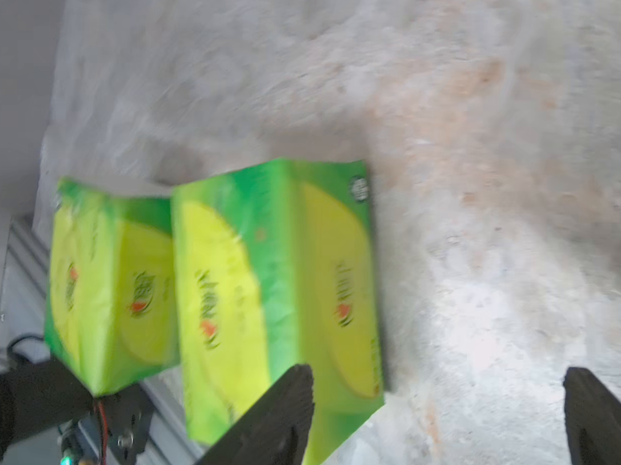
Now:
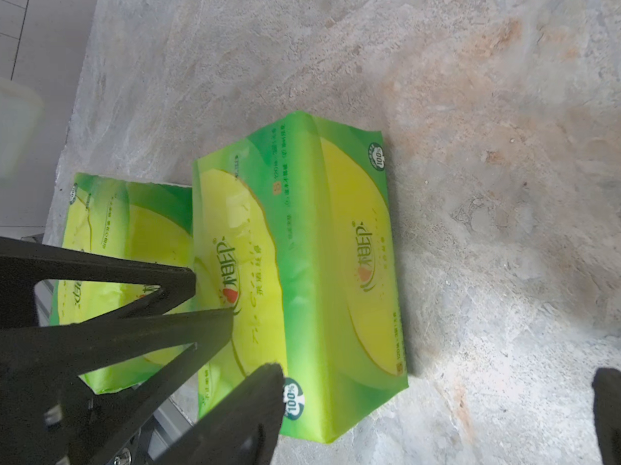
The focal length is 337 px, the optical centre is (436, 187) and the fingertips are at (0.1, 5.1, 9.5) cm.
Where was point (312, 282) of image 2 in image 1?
[293, 326]
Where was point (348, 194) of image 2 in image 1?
[328, 237]
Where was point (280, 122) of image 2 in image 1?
[261, 164]
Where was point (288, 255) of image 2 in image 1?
[271, 299]
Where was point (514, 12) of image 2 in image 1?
[496, 51]
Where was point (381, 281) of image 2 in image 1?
[359, 312]
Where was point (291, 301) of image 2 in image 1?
[274, 344]
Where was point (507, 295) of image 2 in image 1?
[476, 330]
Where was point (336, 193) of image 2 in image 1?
[317, 239]
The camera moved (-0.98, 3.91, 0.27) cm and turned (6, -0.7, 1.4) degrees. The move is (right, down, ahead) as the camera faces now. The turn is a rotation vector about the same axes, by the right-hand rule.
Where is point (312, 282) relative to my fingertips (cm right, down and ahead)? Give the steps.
In image 1: (293, 326)
Lens distortion: small
Without the rotation = (293, 326) rotated by (-6, 0.7, -1.4) degrees = (295, 372)
Shift in y = 372 - 282 = 90 px
Pixels from centre = 372 - 187 = 185 px
Depth = (focal length * move down - pixels from centre * move ahead) / shift = (337 * 3.91 - 185 * 0.27) / 90 = (1317.67 - 49.95) / 90 = 1267.72 / 90 = 14.1 cm
Right of the camera ≈ -5.2 cm
Down from the camera ≈ 3.7 cm
Offset = (right, down, depth) - fingertips = (-5.2, 3.7, 14.1) - (0.1, 5.1, 9.5) = (-5.3, -1.4, 4.6) cm
Between the fingers? no
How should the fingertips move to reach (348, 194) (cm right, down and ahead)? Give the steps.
In image 1: (328, 237)
Lens distortion: small
Without the rotation = (328, 237) rotated by (-6, 0.7, -1.4) degrees = (332, 276)
Shift in y = 276 - 194 = 82 px
Pixels from centre = 276 - 187 = 89 px
Depth = (focal length * move down - pixels from centre * move ahead) / shift = (337 * 3.91 - 89 * 0.27) / 82 = (1317.67 - 24.03) / 82 = 1293.64 / 82 = 15.8 cm
Right of the camera = (x - centre x) * depth / focal length = (348 - 436) * 15.8 / 337 = -4.1 cm
Down from the camera = (y - centre y) * depth / focal length = (194 - 187) * 15.8 / 337 = 0.3 cm
Offset = (right, down, depth) - fingertips = (-4.1, 0.3, 15.8) - (0.1, 5.1, 9.5) = (-4.2, -4.8, 6.3) cm
Between the fingers? no
